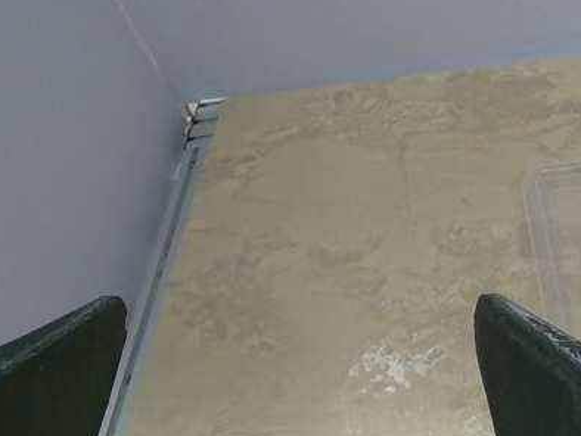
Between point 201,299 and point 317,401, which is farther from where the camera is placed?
point 201,299

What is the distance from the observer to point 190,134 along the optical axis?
2.310 ft

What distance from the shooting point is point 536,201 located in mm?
491

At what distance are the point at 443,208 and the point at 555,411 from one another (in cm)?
43.5

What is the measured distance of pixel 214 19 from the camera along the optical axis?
2.086 ft

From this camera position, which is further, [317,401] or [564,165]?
[564,165]

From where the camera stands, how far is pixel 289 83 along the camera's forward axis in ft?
2.259

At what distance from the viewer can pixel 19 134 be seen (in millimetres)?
479

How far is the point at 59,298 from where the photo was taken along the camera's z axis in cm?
50.4

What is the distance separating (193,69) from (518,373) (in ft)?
2.099

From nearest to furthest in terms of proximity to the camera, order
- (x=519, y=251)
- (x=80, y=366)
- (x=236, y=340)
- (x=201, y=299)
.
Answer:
(x=80, y=366), (x=519, y=251), (x=236, y=340), (x=201, y=299)

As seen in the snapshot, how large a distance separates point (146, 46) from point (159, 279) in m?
0.277

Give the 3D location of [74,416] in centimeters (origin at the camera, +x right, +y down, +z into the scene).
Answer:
(-4.3, 4.0, 11.9)

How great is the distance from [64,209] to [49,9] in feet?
0.592

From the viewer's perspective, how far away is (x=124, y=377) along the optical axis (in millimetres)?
521

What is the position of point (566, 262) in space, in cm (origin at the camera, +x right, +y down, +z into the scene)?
(22.3, 3.6, 44.8)

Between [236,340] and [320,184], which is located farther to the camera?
[320,184]

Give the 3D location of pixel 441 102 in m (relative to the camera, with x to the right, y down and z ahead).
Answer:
(0.161, -0.123, 0.599)

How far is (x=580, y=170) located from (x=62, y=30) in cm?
48.9

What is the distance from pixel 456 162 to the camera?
0.544 metres

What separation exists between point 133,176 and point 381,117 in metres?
0.273

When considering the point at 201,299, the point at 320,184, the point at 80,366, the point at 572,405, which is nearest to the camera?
the point at 572,405

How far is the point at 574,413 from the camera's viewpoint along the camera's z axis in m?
0.086
